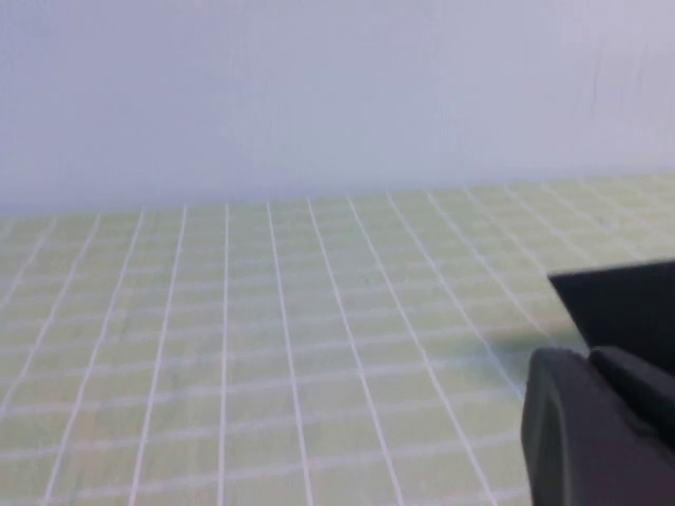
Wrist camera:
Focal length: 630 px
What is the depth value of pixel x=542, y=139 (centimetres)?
That's 79.2 cm.

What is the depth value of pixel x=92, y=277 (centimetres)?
That's 61.3 cm.

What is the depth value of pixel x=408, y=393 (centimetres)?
That's 43.4 cm.

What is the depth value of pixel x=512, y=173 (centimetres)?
That's 80.9 cm.

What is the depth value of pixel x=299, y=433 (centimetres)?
That's 40.1 cm.

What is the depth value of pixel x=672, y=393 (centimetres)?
That's 9.4 cm.

